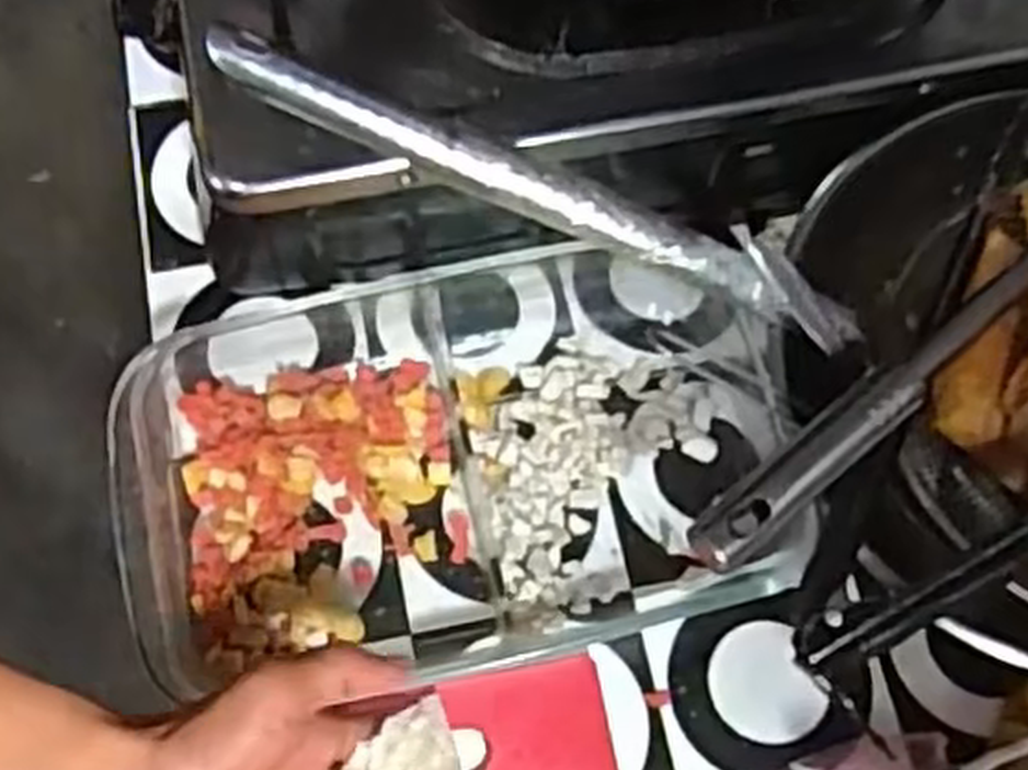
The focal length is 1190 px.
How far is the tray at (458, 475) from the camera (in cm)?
52.4
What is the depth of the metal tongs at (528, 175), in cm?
45.7
